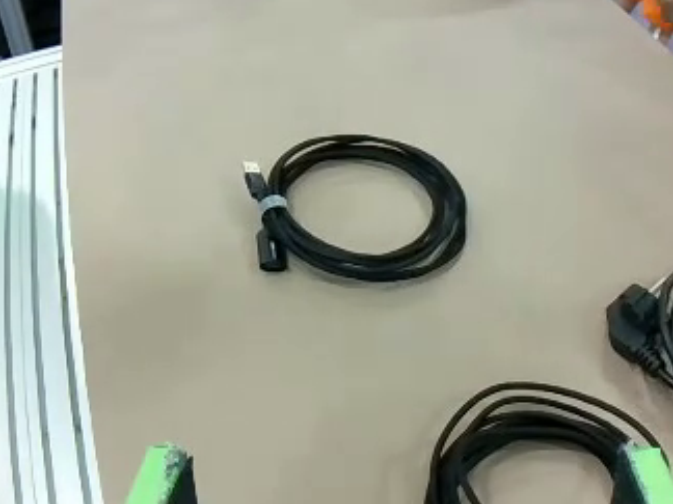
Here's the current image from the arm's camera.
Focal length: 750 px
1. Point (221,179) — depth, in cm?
The estimated depth of point (221,179) from the camera is 58.9cm.
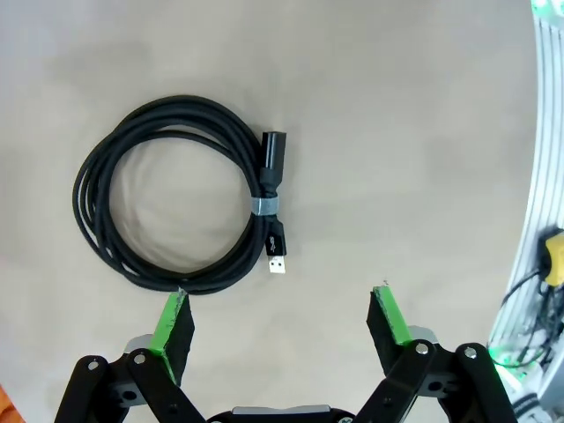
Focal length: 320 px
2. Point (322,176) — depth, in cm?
The estimated depth of point (322,176) from the camera is 21.4cm.
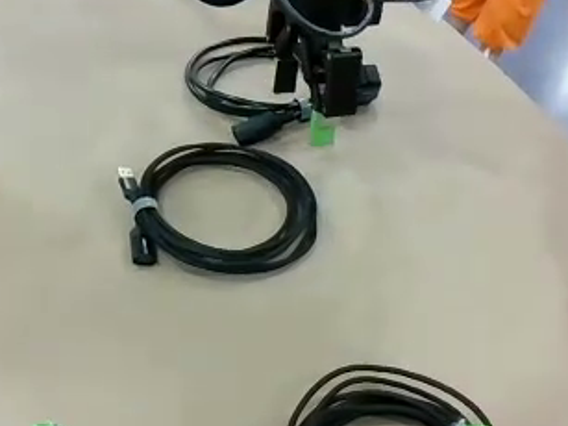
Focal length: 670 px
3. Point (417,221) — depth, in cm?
The estimated depth of point (417,221) from the camera is 56.2cm.
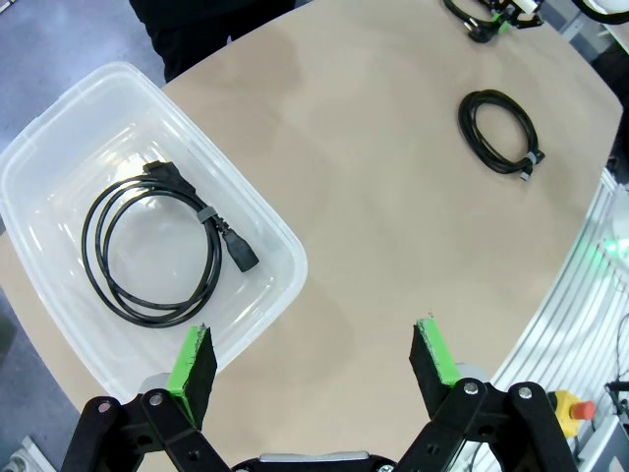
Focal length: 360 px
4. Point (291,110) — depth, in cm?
The estimated depth of point (291,110) from the camera is 45.8cm.
